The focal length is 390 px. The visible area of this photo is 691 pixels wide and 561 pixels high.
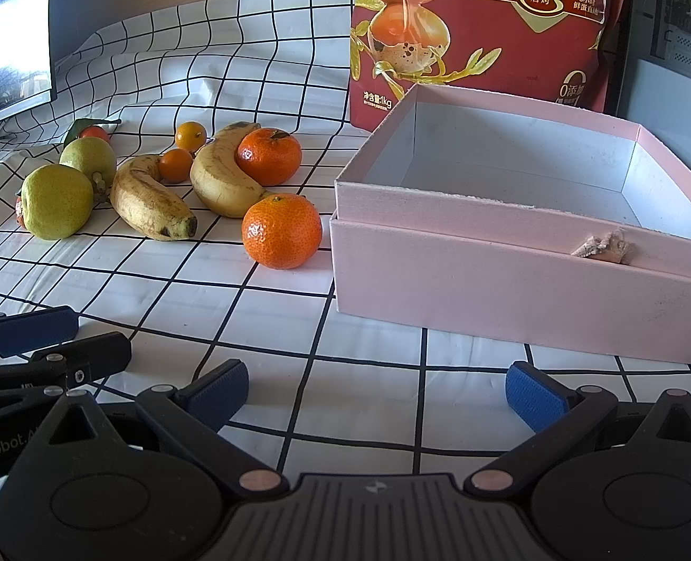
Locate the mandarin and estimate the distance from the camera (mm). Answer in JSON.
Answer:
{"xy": [282, 231], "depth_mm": 195}

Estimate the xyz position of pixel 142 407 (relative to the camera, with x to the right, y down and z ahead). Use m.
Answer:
(-0.046, 0.029, 0.077)

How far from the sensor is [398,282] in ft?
0.544

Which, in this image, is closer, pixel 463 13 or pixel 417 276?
pixel 417 276

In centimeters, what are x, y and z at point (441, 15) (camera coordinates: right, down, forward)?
(7.5, -22.0, 26.6)

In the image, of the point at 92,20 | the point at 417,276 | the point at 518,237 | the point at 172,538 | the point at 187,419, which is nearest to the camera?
the point at 172,538

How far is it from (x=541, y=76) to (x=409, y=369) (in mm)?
265

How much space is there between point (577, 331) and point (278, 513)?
0.495ft

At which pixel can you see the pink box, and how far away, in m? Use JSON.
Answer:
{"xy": [530, 285], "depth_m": 0.145}

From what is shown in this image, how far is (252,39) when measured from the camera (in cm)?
40.9

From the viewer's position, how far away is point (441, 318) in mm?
170

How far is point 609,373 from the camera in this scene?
145 millimetres

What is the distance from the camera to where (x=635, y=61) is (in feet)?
0.821

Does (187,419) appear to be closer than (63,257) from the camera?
Yes

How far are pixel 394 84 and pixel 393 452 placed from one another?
0.312m

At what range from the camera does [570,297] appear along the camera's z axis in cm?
14.2

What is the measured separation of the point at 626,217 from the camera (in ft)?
0.794

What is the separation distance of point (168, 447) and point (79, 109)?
23.08 inches

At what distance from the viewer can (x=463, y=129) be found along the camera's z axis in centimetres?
28.8
